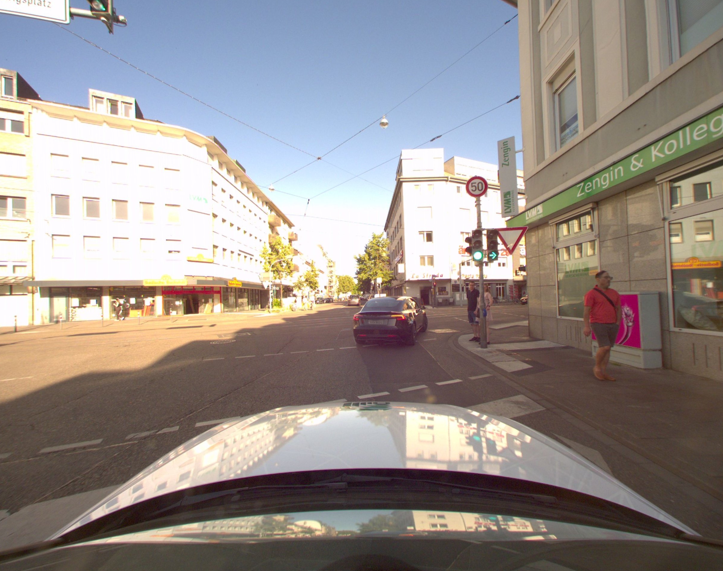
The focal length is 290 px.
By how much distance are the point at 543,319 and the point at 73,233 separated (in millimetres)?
31360

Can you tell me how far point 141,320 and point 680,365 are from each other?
2863cm

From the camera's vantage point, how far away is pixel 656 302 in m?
5.00

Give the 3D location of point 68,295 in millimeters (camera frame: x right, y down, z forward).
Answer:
(-22467, 746, 22334)

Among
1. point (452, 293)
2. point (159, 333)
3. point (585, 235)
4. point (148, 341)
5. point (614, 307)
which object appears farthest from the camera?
point (452, 293)

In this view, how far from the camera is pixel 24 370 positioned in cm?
632

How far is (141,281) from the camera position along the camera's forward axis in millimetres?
22710

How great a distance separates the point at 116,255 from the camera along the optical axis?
77.9 ft

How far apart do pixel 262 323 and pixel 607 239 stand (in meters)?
15.4

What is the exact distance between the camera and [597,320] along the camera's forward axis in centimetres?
468

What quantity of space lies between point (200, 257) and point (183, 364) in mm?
23038

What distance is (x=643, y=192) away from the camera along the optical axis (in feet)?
17.3

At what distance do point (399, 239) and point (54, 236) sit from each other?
1395 inches

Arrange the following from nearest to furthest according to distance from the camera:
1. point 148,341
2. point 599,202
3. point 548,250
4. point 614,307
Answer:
point 614,307
point 599,202
point 548,250
point 148,341

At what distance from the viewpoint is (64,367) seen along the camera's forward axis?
6494 mm

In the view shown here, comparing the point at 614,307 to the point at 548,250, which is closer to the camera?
the point at 614,307

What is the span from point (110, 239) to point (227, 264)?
950 cm

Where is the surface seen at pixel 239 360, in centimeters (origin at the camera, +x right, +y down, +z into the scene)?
(-287, 175, 681)

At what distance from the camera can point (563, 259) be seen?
25.1ft

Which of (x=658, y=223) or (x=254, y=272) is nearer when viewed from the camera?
(x=658, y=223)

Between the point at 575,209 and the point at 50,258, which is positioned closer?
the point at 575,209

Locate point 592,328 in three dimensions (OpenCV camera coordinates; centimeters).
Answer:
(371, 69, 466)

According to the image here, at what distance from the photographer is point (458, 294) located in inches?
1441
